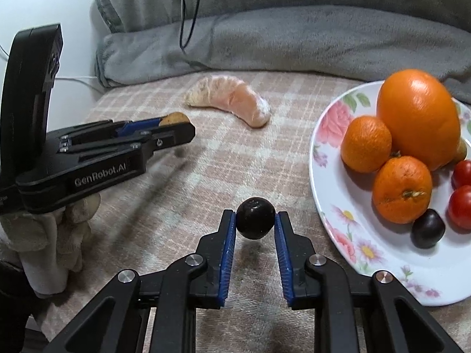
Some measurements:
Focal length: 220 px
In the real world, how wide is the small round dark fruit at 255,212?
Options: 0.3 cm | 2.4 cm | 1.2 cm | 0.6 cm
2.4 cm
